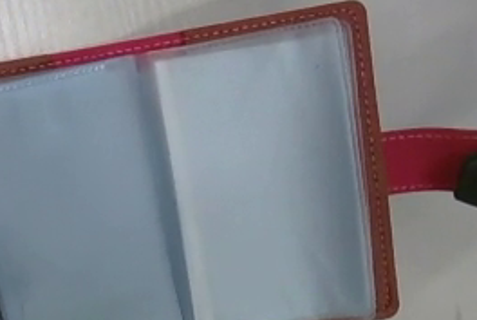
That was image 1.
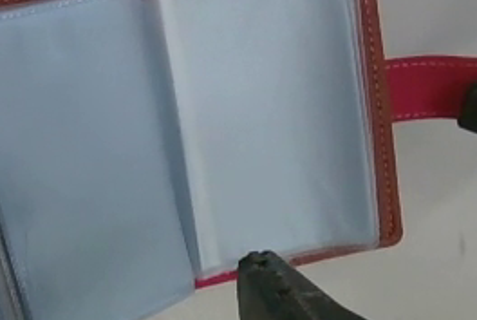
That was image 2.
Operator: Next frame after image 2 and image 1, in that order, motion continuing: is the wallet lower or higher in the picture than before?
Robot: lower
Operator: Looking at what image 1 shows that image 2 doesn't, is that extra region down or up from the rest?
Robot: up
